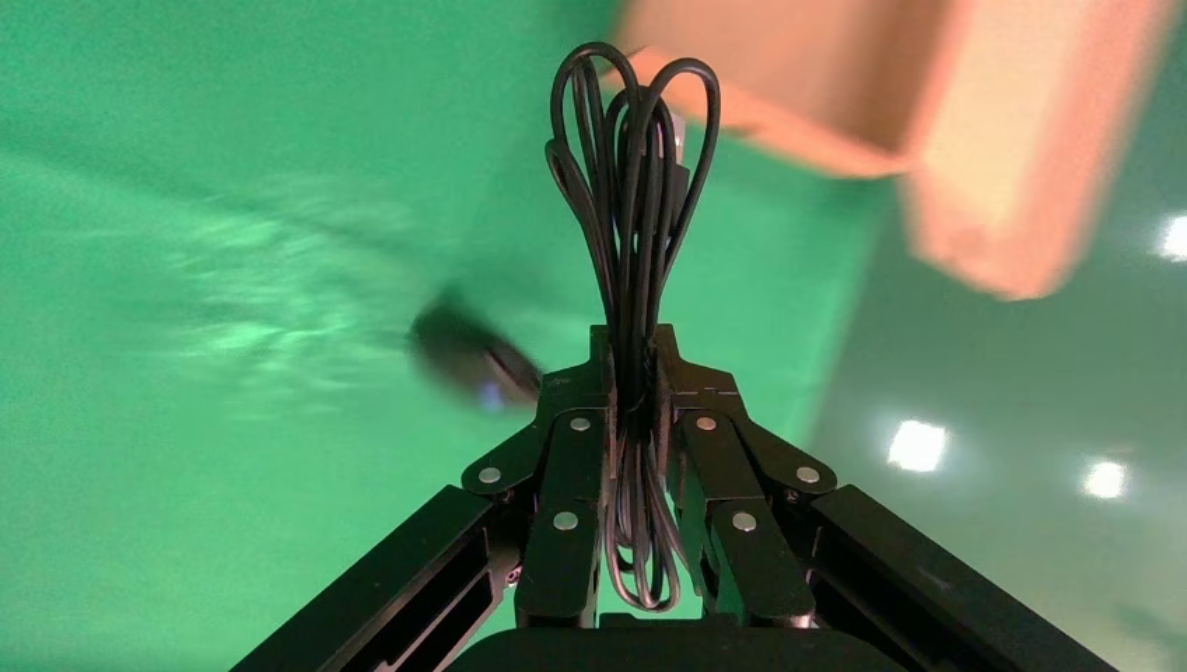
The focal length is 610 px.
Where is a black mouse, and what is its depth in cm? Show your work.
Position in the image: (468, 356)
Edges: (454, 388), (496, 334)
Size in the image = √((496 − 454)² + (388 − 334)²) = 68 px
Real size ≈ 4.1 cm
Depth = focal length × real size ÷ size in the image = 610 × 4.1 ÷ 68 = 36.8 cm
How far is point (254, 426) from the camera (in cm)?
34.1
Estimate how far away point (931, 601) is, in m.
0.076
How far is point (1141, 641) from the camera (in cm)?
62.5
